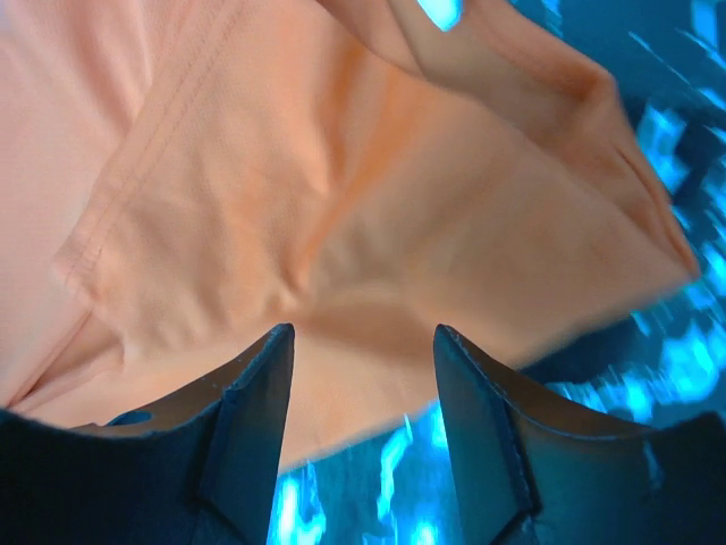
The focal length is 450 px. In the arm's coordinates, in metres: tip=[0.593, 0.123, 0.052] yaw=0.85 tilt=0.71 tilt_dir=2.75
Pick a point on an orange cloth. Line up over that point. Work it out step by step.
Orange cloth: pixel (359, 175)
Where the gripper would land: (382, 312)
Error right in the picture: about -0.008 m
Error up in the picture: about 0.053 m
Picture right, in the arm's axes = (cos(yaw), sin(yaw)) = (cos(0.85), sin(0.85)) = (0.660, 0.751)
Picture up, in the arm's axes = (-sin(yaw), cos(yaw)) = (-0.751, 0.660)
Move = error right * picture right + error up * picture up = -0.008 * (0.660, 0.751) + 0.053 * (-0.751, 0.660) = (-0.045, 0.029) m
Target = tip + move = (0.593, 0.123) + (-0.045, 0.029) = (0.548, 0.152) m
Distance to move = sqrt((-0.045)^2 + 0.029^2) = 0.054 m
Lined up already (within 0.02 m)? 0.054 >= 0.02, so no
